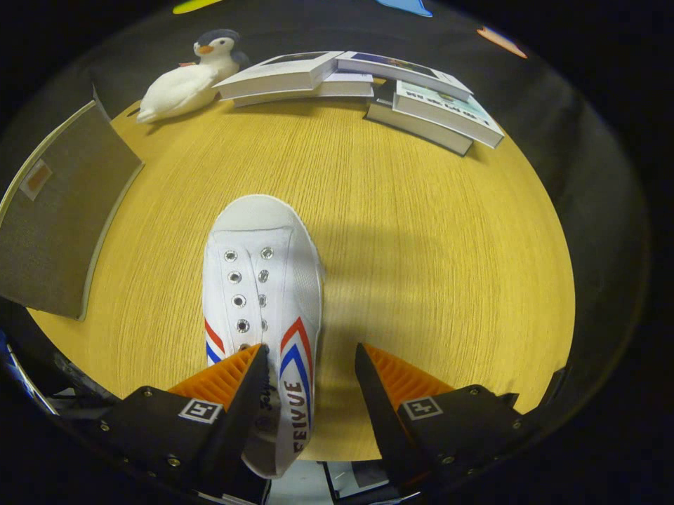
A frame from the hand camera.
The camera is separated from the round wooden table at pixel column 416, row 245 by 21.0 cm.
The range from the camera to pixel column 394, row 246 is 20.9 cm.
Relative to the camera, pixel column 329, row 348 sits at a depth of 17.1 cm.
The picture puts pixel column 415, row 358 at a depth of 17.1 cm.
